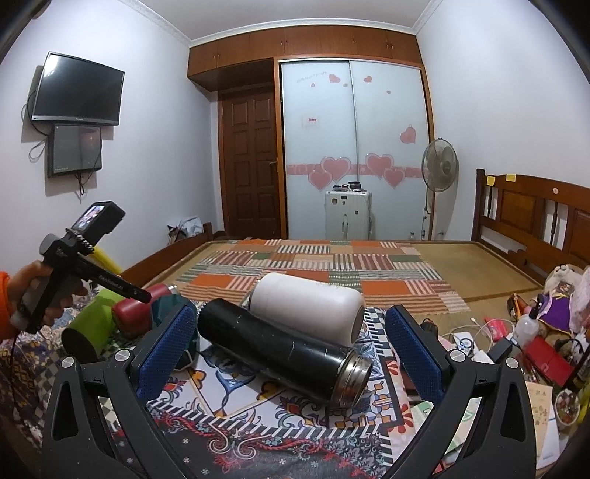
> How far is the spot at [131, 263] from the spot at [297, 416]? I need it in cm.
About 169.6 cm.
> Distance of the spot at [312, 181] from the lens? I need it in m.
About 2.069 m.
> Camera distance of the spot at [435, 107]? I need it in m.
About 1.545 m.
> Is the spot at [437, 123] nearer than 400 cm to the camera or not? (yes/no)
Yes.
